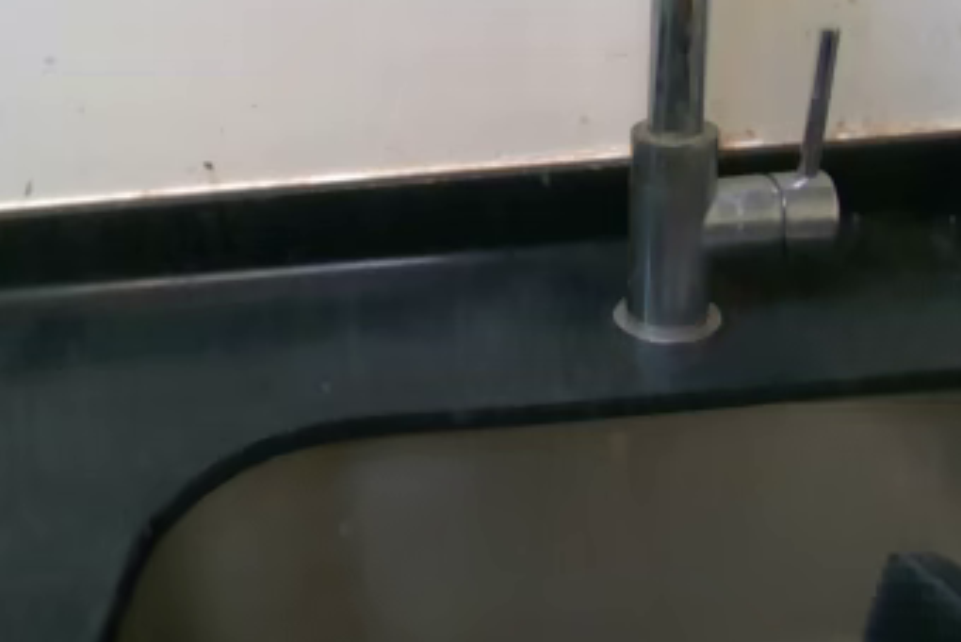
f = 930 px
tool tip to the faucet located at (676, 21) along axis ... 313 mm
the faucet located at (676, 21) left/right from fingers ... Right by 84 mm
